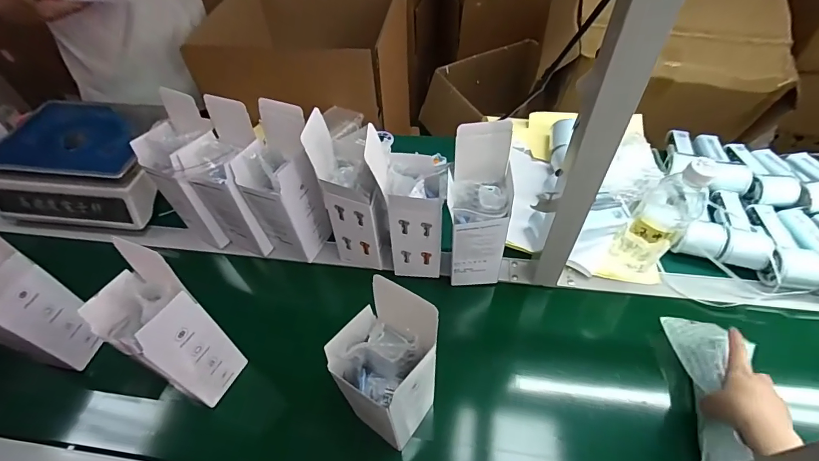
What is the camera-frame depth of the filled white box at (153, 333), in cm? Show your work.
Edge pixels: (109, 282), (242, 370)
Actual size across the view ≈ 19.0 cm
Apparent size = √((242 - 109)² + (370 - 282)²) = 159 px
Focal length ≈ 410 px
Depth = focal length × actual size / apparent size = 410 × 19.0 / 159 = 49.0 cm
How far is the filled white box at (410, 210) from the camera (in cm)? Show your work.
Edge pixels: (370, 124), (436, 277)
Actual size across the view ≈ 23.3 cm
Apparent size = √((436 - 370)² + (277 - 124)²) = 167 px
Depth = focal length × actual size / apparent size = 410 × 23.3 / 167 = 57.2 cm
